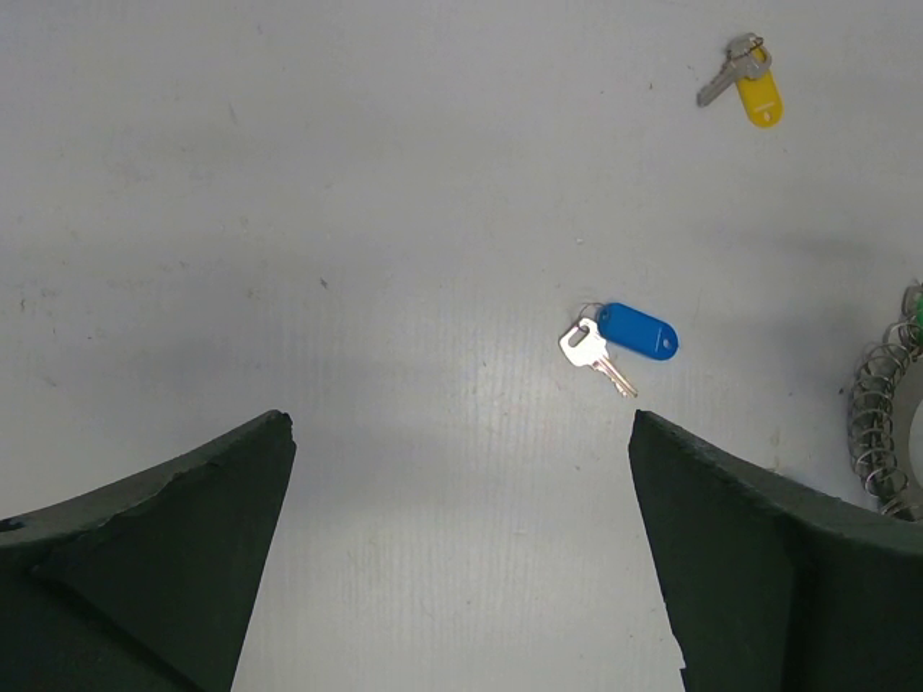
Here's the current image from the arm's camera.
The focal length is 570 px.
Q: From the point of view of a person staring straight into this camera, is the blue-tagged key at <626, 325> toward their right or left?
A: Left
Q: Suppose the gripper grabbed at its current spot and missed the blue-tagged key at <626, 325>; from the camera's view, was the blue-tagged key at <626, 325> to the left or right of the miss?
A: Right
